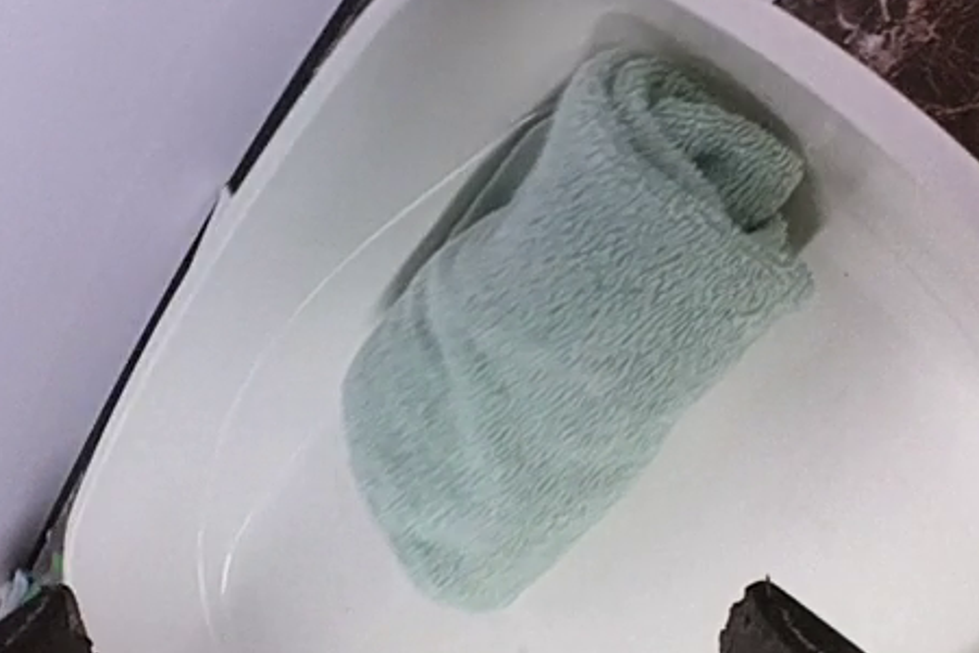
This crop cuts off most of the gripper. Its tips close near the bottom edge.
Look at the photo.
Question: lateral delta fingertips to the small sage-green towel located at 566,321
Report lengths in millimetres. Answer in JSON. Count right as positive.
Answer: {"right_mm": 34}

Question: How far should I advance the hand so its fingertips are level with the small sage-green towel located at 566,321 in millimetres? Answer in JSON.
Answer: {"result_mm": 73}

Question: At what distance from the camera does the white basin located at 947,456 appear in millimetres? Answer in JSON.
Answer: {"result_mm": 137}

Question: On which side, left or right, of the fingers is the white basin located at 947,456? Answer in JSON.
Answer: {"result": "right"}

